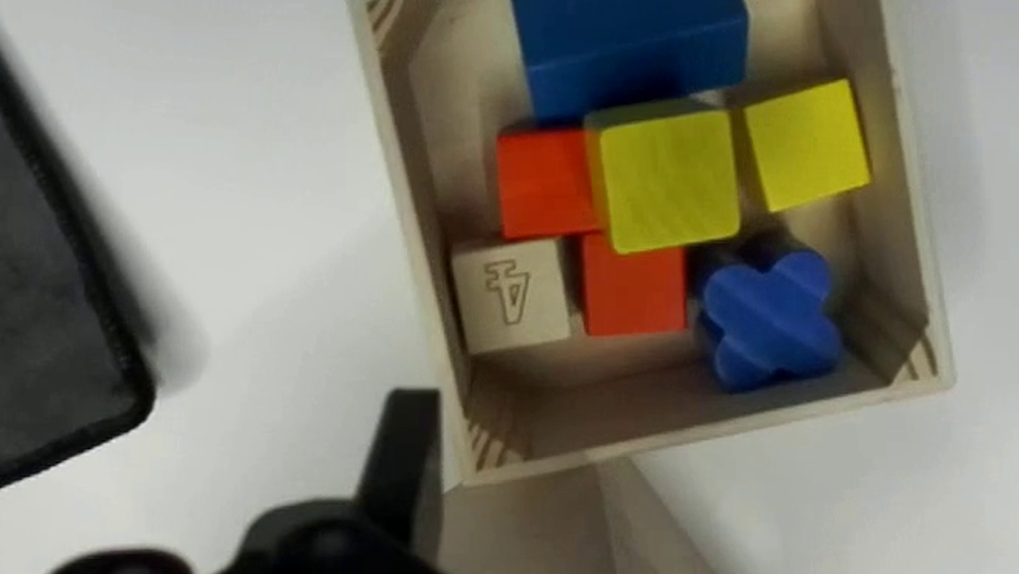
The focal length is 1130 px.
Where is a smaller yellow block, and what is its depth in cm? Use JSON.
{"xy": [801, 125], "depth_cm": 31.2}
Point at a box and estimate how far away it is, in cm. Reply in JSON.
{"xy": [569, 402], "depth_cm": 33.6}
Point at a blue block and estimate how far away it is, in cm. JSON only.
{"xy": [630, 22], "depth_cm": 30.0}
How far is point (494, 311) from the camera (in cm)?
32.2
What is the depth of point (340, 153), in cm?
34.7
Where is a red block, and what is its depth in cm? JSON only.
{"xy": [637, 283], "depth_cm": 32.0}
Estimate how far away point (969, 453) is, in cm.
36.7
